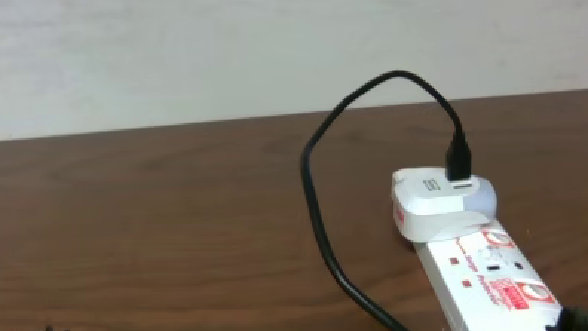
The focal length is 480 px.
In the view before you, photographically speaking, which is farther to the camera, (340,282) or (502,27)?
(502,27)

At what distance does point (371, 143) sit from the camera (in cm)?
52.9

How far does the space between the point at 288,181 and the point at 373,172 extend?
0.083 metres

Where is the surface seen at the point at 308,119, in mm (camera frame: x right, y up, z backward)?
(17, 56, -601)

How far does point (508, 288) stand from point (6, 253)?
1.285 feet

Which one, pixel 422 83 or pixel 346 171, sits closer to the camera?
pixel 346 171

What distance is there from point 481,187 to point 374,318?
0.412 ft

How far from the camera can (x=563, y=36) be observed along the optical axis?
0.590 meters

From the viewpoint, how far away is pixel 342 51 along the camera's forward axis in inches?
22.99

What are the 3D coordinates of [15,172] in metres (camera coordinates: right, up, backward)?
(-0.309, -0.008, -0.531)

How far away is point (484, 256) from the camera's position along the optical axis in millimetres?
316

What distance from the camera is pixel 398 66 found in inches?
23.51

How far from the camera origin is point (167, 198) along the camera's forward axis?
461 mm

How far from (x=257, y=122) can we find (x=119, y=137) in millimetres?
171

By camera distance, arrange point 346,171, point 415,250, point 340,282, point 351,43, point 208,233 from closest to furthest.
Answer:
1. point 340,282
2. point 415,250
3. point 208,233
4. point 346,171
5. point 351,43

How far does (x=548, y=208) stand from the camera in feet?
1.320

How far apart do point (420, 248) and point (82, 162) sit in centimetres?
38.8

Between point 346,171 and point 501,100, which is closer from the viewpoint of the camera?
point 346,171

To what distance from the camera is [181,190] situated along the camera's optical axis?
473 mm

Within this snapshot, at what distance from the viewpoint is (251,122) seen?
60.5 cm

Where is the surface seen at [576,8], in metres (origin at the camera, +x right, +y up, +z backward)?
(0.333, 0.185, -0.574)

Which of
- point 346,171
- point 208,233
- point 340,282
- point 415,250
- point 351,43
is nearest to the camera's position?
point 340,282

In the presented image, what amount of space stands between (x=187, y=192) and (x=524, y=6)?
441 millimetres
